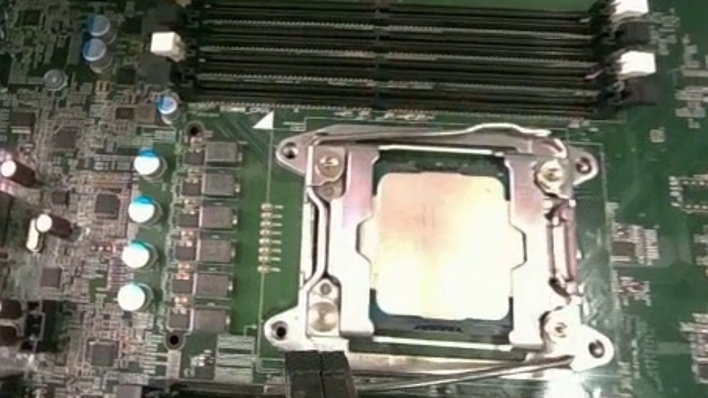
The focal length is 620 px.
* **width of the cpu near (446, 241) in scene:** 48 millimetres
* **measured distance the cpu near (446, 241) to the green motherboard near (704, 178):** 88 millimetres
